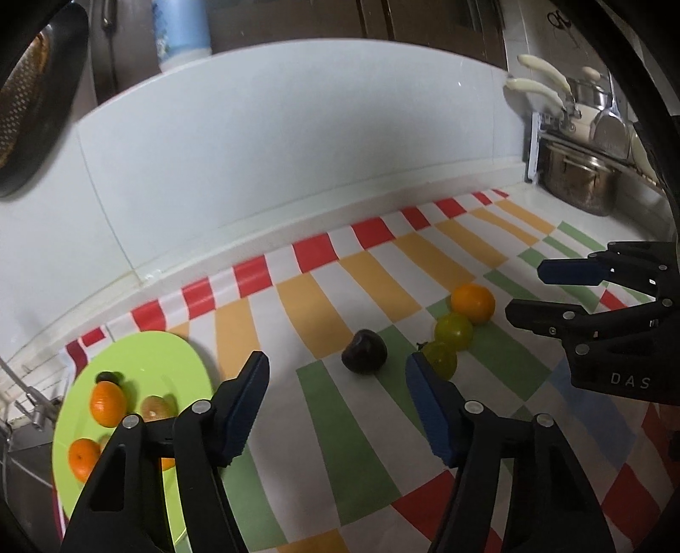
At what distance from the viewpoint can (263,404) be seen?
0.17 m

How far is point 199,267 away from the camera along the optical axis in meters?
0.25

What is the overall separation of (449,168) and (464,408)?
0.38 m

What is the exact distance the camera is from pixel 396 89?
24.8cm

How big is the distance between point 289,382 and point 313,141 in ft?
0.79

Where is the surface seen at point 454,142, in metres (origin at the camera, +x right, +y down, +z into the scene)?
(0.183, -0.227, 0.329)

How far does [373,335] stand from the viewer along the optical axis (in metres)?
0.17

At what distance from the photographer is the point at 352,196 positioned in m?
0.30

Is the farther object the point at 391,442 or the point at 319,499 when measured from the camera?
the point at 391,442

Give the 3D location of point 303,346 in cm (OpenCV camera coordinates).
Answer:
(-2.6, 4.5, 20.2)

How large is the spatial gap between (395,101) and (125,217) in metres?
0.34

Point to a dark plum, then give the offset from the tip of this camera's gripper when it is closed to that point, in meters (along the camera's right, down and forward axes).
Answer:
(364,351), offset (0.018, 0.005, 0.033)

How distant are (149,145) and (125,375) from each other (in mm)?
224

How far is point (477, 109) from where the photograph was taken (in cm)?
30.8

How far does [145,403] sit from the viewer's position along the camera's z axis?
13.6 cm

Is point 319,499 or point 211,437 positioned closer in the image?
point 211,437

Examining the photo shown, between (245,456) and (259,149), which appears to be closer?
(245,456)

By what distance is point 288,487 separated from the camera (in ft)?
0.39

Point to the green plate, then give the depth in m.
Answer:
(140,353), 0.194 m
